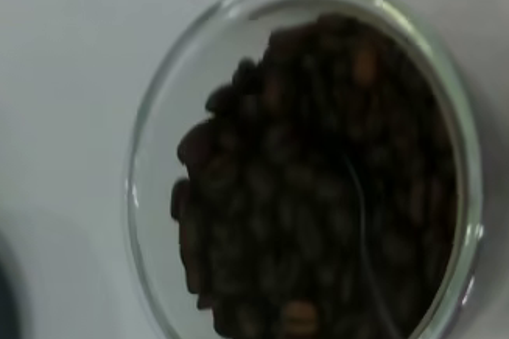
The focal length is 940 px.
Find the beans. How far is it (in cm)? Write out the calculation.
Position in the image: (321, 193)
Edge pixels: (203, 309), (434, 102)
Apparent size = √((434 − 203)² + (309 − 102)²) = 310 px
Real size ≈ 6.8 cm
Distance = focal length × real size / apparent size = 940 × 6.8 / 310 = 20.6 cm
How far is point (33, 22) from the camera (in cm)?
36.8
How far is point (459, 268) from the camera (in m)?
0.18
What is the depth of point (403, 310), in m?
0.19
